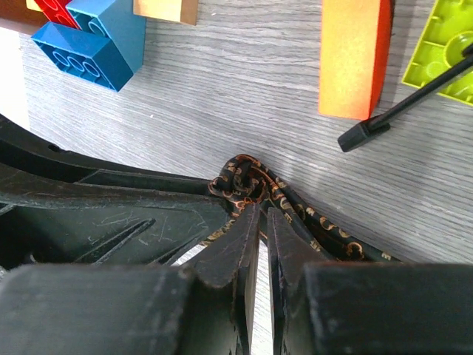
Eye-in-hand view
Query: Which arrow key, right or left, moves a cursor on this image from the orange block seen at (356,18) toward the blue brick seen at (84,53)?
[a] left
[b] right
Result: a
Query: If you stuck a marker halfway between the orange block seen at (356,18) and the blue brick seen at (84,53), which side of the marker would the blue brick seen at (84,53) be on, left or right?
[a] right
[b] left
Result: b
Query: With depth measured from the camera, does `depth(the orange block seen at (356,18)) < depth(the blue brick seen at (84,53))` hold?
[a] no
[b] yes
Result: b
Query: After exchanging the positions of the blue brick seen at (84,53) and the orange block seen at (356,18), would the camera see the orange block seen at (356,18) as the more distant of the two?
[a] no
[b] yes
Result: b
